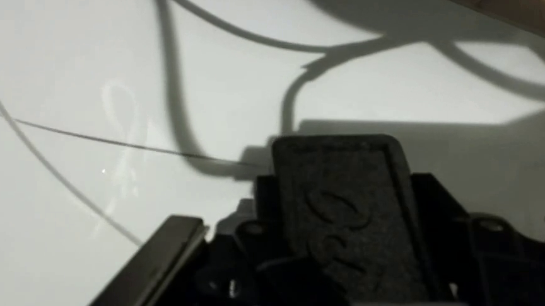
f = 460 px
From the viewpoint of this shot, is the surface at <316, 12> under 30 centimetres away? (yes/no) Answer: no
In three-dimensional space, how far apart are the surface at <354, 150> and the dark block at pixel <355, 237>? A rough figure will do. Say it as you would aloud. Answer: four centimetres
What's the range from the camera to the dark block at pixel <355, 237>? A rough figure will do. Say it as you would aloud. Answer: fifteen centimetres
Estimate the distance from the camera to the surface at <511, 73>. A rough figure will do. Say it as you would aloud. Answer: forty-six centimetres
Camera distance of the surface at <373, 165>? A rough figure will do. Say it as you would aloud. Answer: seventeen centimetres
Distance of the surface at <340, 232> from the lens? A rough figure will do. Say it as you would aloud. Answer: fifteen centimetres
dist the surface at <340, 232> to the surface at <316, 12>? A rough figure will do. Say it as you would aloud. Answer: thirty-seven centimetres
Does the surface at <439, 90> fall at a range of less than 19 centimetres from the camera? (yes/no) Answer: no
